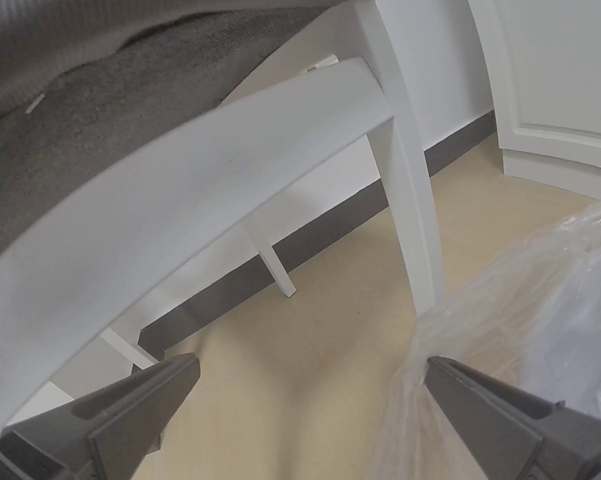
Could you figure out which of pixel x=327, y=244 and pixel x=187, y=181 is farther away?
pixel x=327, y=244

Could you figure out which of pixel x=301, y=205 and pixel x=272, y=69 is farther away?
pixel x=301, y=205

Could you figure out which of pixel x=305, y=102 and pixel x=247, y=263 is farther away?
pixel x=247, y=263

camera to pixel x=366, y=203 distance pls
Roughly is fine.
68 centimeters

Distance from pixel x=272, y=69 to pixel x=305, y=102? Roughly is fine.
10 centimeters

Tell me the distance between pixel x=327, y=244 and pixel x=187, y=181. Roughly is fine.
61 centimeters

